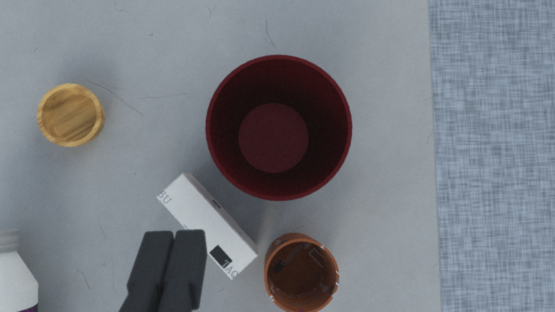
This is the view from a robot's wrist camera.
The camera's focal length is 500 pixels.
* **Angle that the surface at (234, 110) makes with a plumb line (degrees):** 17 deg
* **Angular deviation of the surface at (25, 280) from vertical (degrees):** 9 deg
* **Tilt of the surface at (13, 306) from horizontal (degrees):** 54 deg
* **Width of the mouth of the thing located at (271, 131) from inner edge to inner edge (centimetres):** 7.8 centimetres
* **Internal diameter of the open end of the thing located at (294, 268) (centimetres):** 4.2 centimetres
